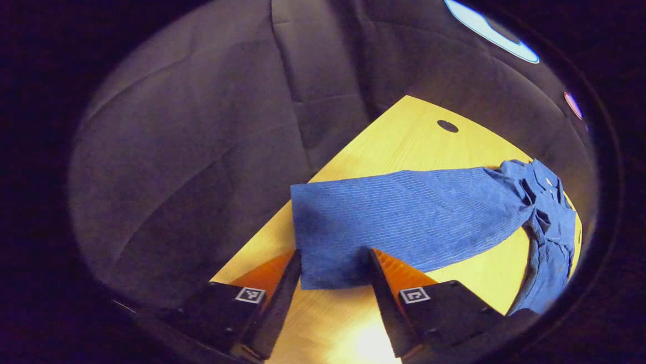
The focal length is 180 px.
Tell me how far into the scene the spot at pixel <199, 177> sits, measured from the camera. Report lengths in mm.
Roughly 404 mm
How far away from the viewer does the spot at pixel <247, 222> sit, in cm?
Roughly 59.6 cm
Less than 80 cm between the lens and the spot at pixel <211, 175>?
Yes
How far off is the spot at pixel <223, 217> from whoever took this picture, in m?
Roughly 0.517 m
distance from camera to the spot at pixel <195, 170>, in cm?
Roughly 38.7 cm
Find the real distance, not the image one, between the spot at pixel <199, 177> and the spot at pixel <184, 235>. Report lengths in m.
Roughly 0.227 m
